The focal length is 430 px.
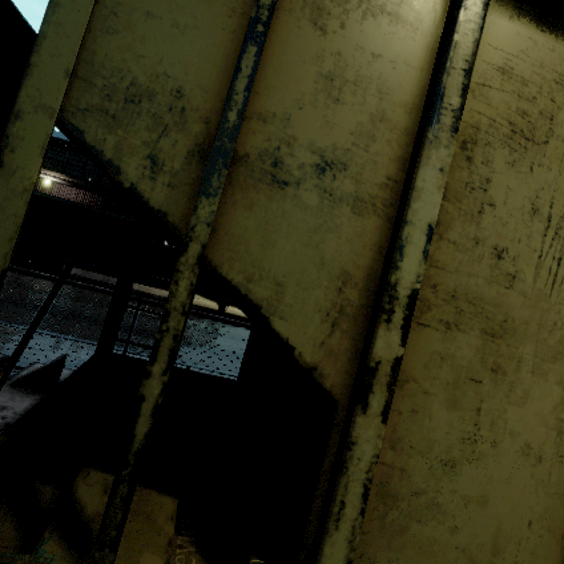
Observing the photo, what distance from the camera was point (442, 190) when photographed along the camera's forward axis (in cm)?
164

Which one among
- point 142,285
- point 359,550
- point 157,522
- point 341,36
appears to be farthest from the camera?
point 142,285

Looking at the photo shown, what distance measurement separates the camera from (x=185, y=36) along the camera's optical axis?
151 cm

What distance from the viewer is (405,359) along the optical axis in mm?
1737

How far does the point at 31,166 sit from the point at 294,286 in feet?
3.33

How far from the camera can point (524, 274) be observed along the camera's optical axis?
71.2 inches

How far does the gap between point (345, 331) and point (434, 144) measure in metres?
0.82

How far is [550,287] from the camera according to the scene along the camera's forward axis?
183 cm

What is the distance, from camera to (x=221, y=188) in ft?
5.02

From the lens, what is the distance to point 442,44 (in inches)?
64.9

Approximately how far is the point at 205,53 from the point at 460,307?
1426mm

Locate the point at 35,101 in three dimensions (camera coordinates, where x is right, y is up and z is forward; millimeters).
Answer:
(-849, 626, 1429)

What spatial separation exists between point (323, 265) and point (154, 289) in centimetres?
2613

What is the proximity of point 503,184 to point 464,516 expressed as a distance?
1.38 meters

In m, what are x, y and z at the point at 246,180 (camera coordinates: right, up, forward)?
(-0.13, 0.39, 1.58)

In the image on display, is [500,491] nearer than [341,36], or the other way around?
[341,36]

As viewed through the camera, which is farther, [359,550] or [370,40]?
[359,550]

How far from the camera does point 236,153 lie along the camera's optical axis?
157 centimetres

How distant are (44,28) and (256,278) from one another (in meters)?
1.15

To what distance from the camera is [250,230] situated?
5.24 ft

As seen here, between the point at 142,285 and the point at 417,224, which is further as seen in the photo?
the point at 142,285

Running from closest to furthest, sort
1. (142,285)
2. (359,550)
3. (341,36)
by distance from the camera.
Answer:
(341,36) < (359,550) < (142,285)

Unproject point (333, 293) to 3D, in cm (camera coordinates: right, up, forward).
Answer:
(20, -4, 167)
